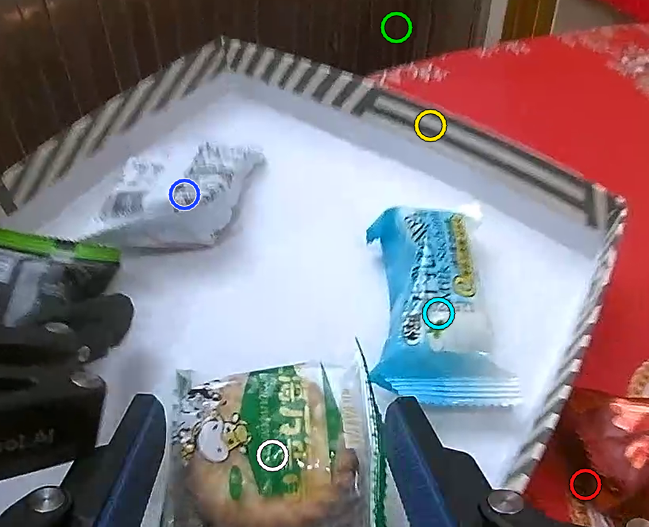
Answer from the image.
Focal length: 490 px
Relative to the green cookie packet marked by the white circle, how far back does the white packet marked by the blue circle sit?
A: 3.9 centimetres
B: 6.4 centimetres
B
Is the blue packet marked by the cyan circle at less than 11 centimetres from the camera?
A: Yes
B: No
B
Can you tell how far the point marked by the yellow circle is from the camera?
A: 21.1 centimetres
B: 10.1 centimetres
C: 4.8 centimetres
A
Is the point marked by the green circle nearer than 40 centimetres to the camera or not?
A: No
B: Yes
A
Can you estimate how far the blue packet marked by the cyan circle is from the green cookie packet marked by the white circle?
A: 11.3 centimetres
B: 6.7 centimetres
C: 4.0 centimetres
B
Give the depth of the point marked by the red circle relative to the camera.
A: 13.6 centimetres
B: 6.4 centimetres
A
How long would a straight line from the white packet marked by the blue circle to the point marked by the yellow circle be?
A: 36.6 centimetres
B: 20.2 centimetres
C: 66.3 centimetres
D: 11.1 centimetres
D
